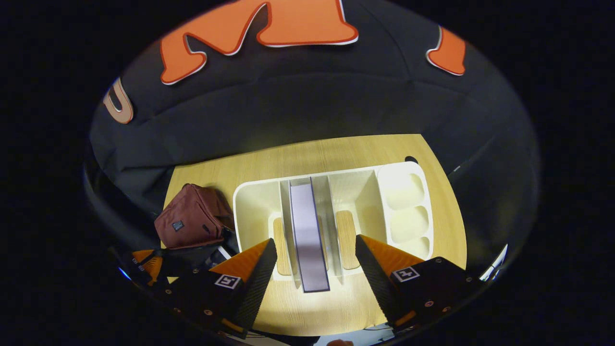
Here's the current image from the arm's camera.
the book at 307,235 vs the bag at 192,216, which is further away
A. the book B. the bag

B

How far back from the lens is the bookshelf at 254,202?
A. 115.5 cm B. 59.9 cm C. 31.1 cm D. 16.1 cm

C

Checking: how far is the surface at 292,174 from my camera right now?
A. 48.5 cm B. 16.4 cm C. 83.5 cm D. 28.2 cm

A

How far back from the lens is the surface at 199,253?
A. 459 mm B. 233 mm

B

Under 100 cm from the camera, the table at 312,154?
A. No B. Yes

B

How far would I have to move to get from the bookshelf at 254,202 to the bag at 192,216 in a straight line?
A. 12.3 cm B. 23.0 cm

B

